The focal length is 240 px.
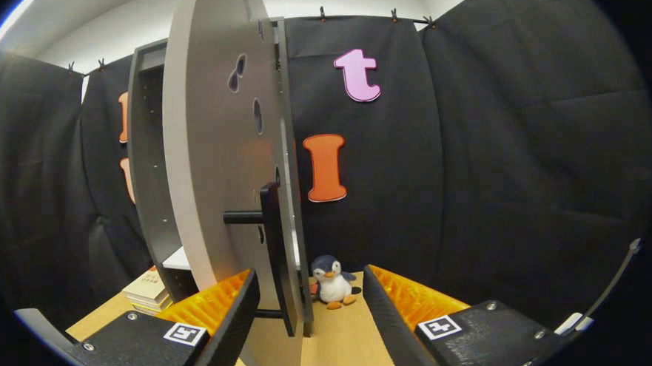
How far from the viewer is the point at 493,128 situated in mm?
742

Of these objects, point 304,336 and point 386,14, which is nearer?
point 304,336

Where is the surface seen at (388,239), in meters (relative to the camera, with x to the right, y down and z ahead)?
(0.273, 0.279, 1.000)

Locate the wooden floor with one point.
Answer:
(346, 353)

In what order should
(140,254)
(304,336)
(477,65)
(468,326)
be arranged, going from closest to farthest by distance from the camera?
1. (468,326)
2. (304,336)
3. (477,65)
4. (140,254)

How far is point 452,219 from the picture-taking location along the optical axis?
0.973m

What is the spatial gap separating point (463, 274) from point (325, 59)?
125.1cm

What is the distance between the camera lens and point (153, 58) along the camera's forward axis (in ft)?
1.298

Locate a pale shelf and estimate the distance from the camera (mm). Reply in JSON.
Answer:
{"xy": [176, 259], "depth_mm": 498}

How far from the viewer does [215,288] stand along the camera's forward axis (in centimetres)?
11.1

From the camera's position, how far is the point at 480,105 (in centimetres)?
77.2

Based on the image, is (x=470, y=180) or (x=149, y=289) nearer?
(x=149, y=289)

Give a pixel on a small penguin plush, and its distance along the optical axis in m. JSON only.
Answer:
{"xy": [334, 281], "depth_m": 0.724}

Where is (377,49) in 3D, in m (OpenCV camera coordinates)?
(0.235, -0.662, 0.890)

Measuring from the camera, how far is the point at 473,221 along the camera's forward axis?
0.880 m

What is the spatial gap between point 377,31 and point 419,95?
15.38 inches

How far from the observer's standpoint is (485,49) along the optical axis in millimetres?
648

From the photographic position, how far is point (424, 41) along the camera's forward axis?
2.933 feet

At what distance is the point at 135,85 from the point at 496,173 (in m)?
1.176

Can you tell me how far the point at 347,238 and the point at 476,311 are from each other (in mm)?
955
